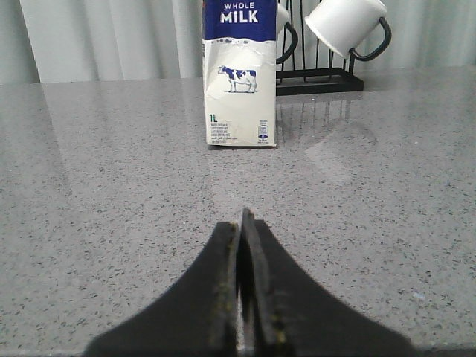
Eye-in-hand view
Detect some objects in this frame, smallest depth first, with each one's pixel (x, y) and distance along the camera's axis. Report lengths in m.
1. milk carton: [239, 37]; 0.349 m
2. white mug: [341, 24]; 0.525 m
3. black metal rack: [311, 68]; 0.756 m

